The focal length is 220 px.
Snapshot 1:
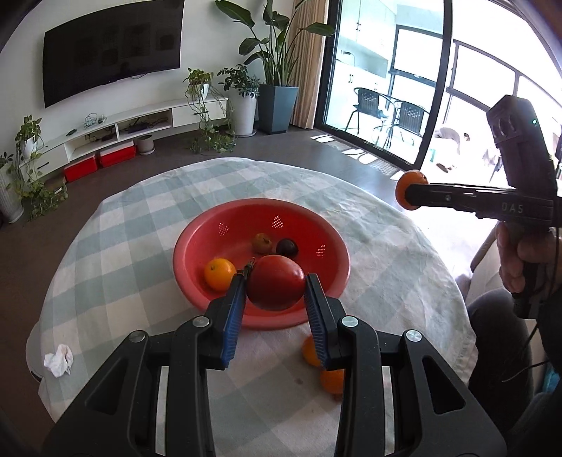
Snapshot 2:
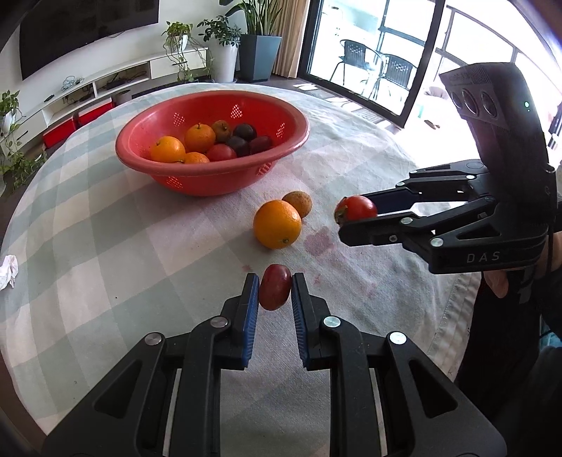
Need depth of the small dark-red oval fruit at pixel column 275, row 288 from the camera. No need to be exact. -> The camera is 5 inches from the small dark-red oval fruit at pixel column 275, row 288.
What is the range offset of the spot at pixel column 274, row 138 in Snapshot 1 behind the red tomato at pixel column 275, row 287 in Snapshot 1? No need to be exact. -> The spot at pixel column 274, row 138 in Snapshot 1 sits 79 inches further back.
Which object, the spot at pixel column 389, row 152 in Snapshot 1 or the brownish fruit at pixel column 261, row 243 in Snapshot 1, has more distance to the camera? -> The spot at pixel column 389, row 152 in Snapshot 1 lies farther out.
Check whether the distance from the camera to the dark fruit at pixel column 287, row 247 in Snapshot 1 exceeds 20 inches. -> No
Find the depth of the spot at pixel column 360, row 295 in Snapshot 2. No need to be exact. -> The depth is 6 inches.
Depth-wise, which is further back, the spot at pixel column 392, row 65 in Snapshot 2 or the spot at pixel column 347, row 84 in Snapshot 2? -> Probably the spot at pixel column 347, row 84 in Snapshot 2.
